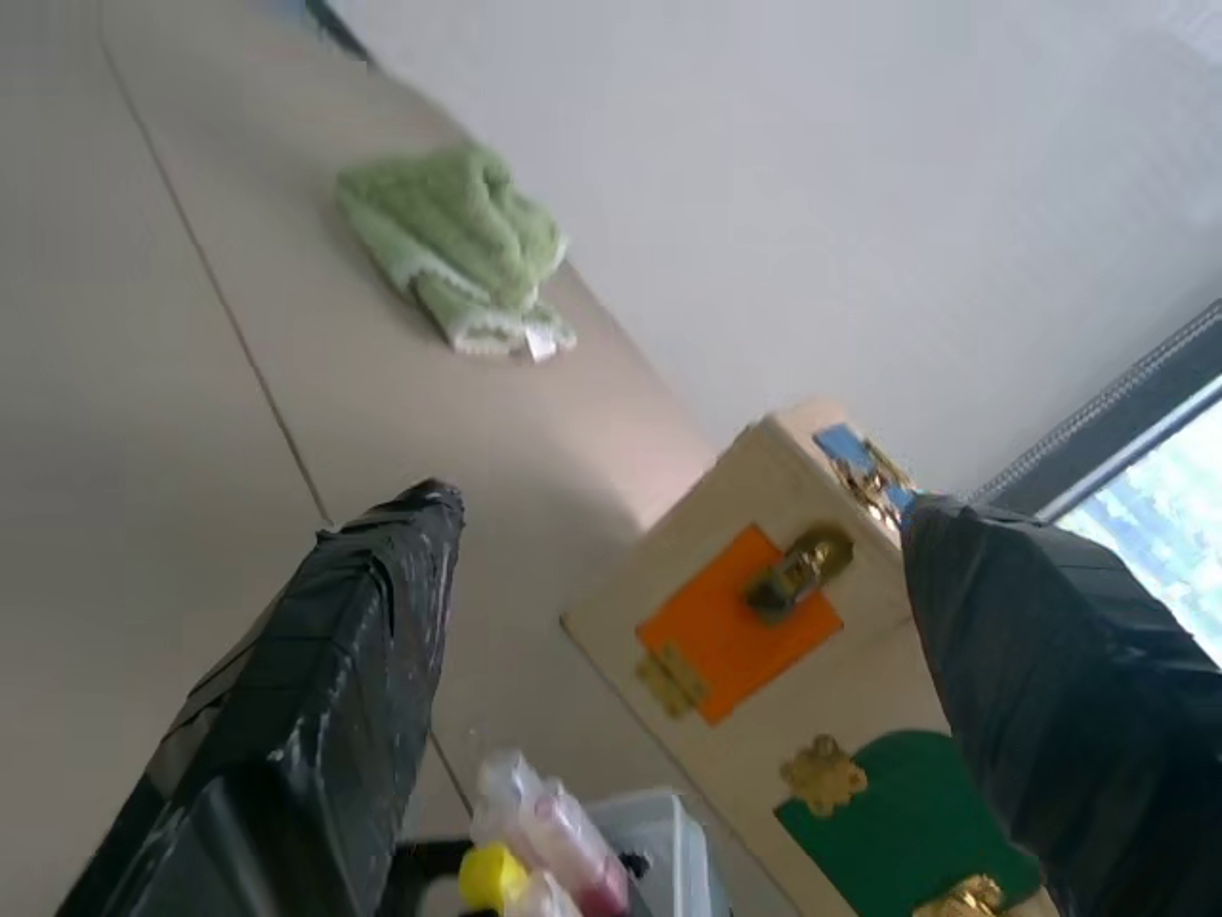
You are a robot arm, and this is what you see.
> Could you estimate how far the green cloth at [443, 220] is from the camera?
16.5 inches or so.
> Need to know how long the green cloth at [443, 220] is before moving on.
5.8 inches end to end.
